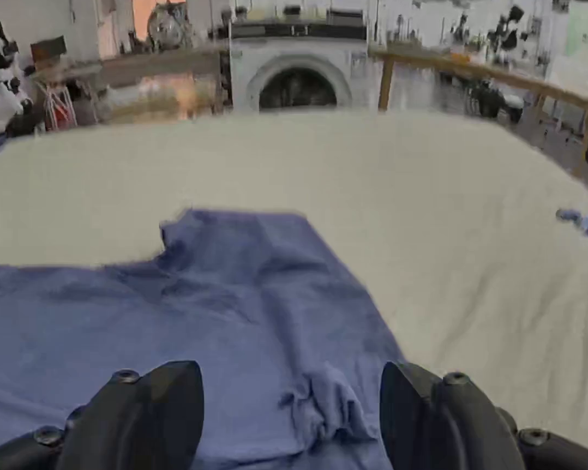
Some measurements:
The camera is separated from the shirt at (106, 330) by 10.0in.
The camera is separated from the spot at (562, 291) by 11.2in.
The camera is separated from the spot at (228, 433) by 7.6in.
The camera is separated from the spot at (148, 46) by 50.8in.
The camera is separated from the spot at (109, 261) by 13.1in.
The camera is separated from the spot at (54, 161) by 23.6in.
